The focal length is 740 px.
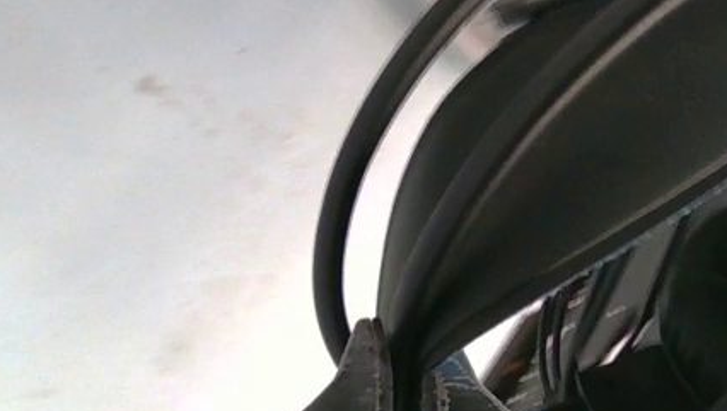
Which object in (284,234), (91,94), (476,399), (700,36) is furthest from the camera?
(284,234)

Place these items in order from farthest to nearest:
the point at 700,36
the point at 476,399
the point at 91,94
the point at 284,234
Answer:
the point at 284,234, the point at 91,94, the point at 700,36, the point at 476,399

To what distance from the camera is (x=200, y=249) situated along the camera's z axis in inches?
16.30

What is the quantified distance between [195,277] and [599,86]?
1.076 ft

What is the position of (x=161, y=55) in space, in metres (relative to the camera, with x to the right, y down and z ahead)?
(-0.109, -0.081, 0.414)

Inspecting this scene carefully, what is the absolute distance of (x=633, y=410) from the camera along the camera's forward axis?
0.216 metres

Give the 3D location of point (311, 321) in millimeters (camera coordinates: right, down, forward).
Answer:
(-30, 68, 432)

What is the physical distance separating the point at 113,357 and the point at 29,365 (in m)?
0.040

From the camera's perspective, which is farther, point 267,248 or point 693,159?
point 267,248

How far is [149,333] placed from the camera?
403 mm

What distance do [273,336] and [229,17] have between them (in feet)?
0.600

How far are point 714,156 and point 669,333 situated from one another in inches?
4.83

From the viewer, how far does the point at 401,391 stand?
10.2cm

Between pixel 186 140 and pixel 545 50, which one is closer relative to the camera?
pixel 545 50

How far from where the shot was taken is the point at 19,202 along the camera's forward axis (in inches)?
15.22

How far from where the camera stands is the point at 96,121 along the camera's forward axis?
1.315ft

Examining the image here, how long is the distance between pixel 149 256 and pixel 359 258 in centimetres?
11.8

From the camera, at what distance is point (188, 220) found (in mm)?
413

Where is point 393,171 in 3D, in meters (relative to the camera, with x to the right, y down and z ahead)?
(0.019, -0.020, 0.450)

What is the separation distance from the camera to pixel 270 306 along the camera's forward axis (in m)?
0.425

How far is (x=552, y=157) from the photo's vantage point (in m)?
0.114

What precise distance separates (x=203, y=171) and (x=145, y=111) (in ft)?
0.143

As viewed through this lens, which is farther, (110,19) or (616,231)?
(110,19)
